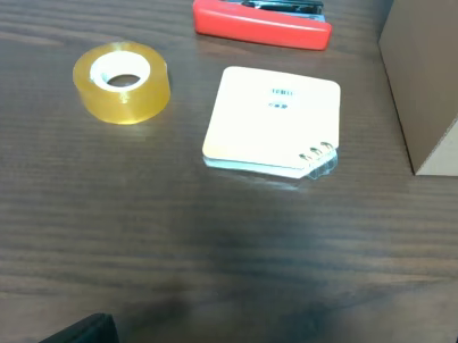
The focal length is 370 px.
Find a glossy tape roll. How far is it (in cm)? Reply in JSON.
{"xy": [121, 103], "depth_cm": 22.2}
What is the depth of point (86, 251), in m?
0.189
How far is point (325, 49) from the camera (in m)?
0.292
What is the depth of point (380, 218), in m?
0.220
